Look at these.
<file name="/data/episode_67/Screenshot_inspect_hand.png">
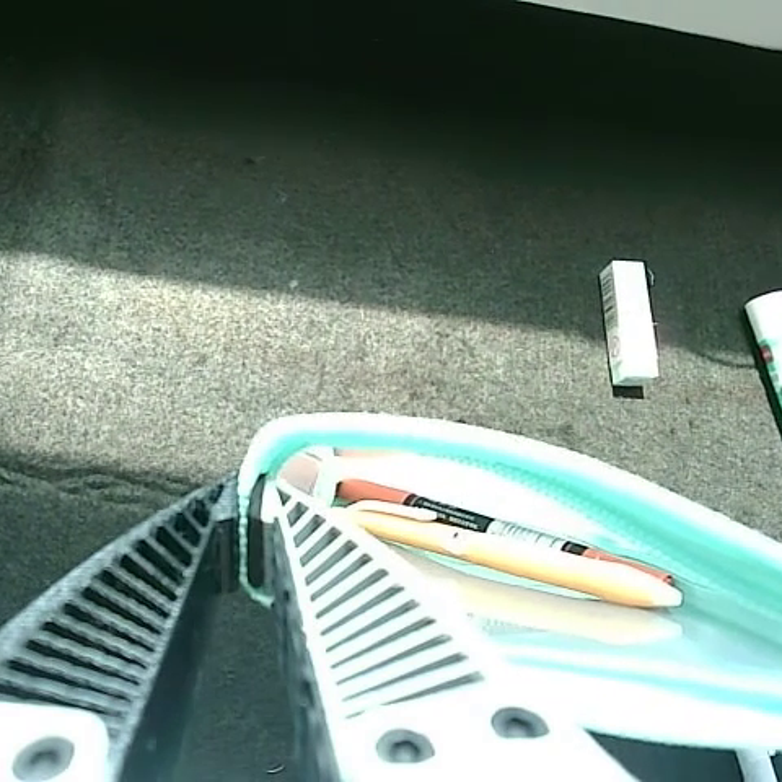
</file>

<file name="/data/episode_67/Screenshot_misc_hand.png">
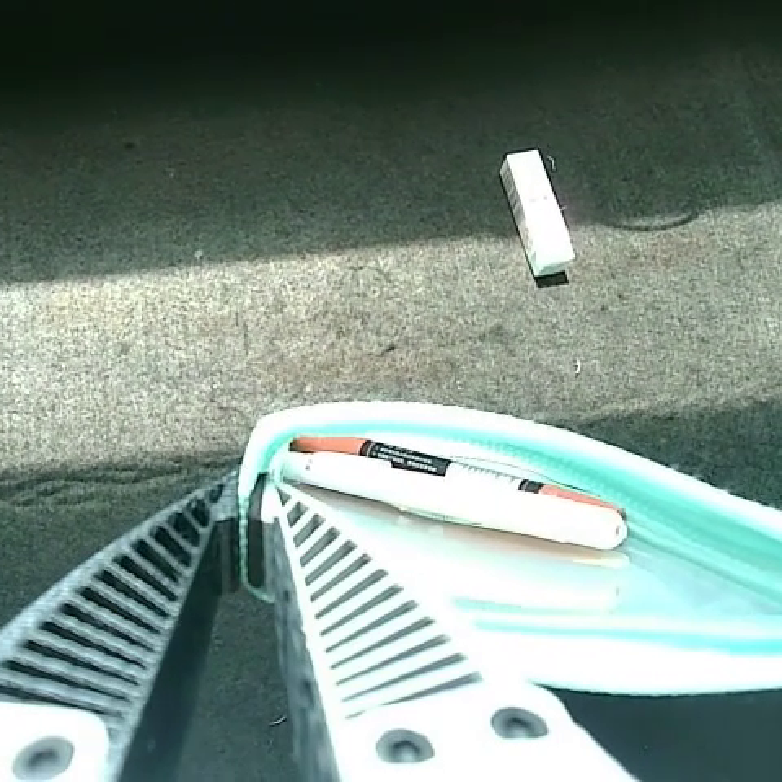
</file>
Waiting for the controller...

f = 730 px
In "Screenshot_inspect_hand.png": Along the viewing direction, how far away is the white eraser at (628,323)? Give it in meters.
0.336

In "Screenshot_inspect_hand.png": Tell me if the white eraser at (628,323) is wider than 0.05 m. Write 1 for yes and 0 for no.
0

